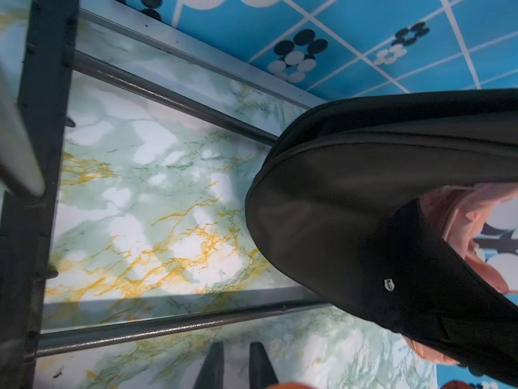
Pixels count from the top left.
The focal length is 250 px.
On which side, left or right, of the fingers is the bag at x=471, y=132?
right
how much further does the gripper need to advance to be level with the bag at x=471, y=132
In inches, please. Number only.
2.4
